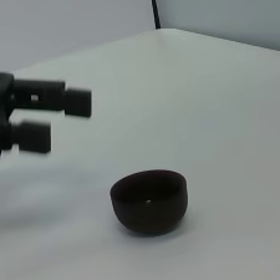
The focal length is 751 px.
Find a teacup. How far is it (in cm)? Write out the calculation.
Location: (150, 202)
Edge pixels: (112, 202), (187, 202)
Apparent span = 187 - 112 = 75 px
Actual span ≈ 4.8 cm
Distance = focal length · actual span / apparent span = 751 · 4.8 / 75 = 48.1 cm
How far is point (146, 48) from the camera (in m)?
0.971
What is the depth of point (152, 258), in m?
0.462
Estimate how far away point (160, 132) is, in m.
0.669
